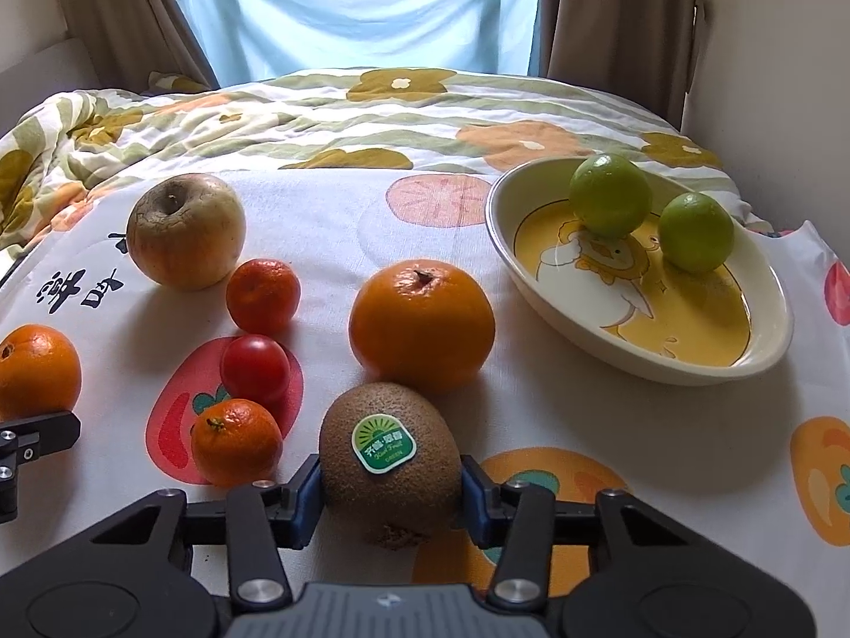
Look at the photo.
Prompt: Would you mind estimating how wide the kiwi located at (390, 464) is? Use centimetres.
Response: around 4.0 centimetres

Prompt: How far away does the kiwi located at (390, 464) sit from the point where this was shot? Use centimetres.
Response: around 11.8 centimetres

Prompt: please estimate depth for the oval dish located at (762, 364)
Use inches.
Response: around 5.8 inches

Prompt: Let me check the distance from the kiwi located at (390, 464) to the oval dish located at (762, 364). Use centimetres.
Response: around 17.8 centimetres

